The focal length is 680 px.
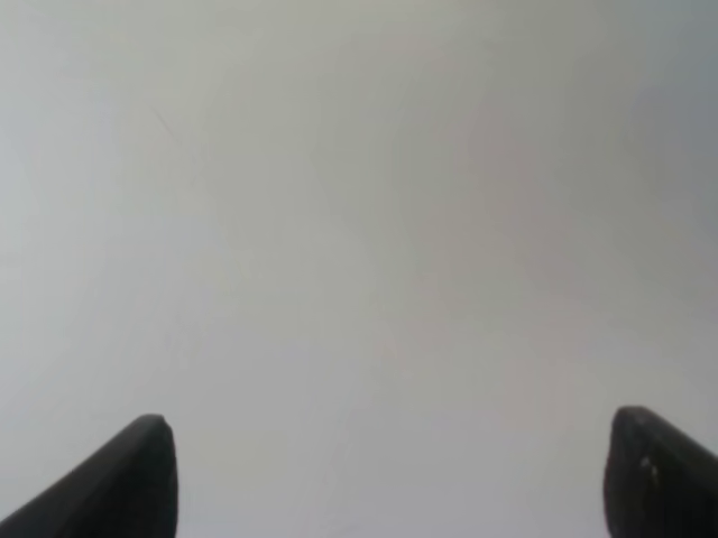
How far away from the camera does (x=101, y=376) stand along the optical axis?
24.3 cm

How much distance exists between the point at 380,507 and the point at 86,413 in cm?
11.7

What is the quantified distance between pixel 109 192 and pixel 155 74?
0.135 ft

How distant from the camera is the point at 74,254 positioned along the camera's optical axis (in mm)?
229

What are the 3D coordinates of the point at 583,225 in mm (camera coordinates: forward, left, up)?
(244, -78, 17)

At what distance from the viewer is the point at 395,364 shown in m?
0.25

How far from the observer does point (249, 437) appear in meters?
0.26

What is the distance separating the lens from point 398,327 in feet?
0.81

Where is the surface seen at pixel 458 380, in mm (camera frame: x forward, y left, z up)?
(257, -35, -41)

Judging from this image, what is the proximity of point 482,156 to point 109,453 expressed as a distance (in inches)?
6.47

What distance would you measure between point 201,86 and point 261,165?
0.03m

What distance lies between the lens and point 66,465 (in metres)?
0.25

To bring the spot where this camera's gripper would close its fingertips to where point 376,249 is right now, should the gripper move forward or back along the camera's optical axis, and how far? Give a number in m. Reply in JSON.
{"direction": "forward", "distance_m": 0.113}

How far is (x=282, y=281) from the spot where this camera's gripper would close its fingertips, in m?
0.12

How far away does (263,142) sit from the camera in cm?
22.2

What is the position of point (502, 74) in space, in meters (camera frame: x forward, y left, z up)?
(0.224, -0.045, 0.065)

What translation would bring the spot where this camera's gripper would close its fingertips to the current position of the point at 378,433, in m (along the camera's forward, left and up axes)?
(0.136, -0.002, -0.031)

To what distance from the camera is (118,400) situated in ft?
0.81

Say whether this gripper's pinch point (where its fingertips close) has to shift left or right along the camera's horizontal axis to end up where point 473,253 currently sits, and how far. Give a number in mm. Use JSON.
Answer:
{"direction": "right", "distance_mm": 35}

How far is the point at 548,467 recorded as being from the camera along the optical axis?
0.904ft

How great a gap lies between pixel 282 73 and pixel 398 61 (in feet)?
0.12

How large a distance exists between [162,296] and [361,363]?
7.5 cm
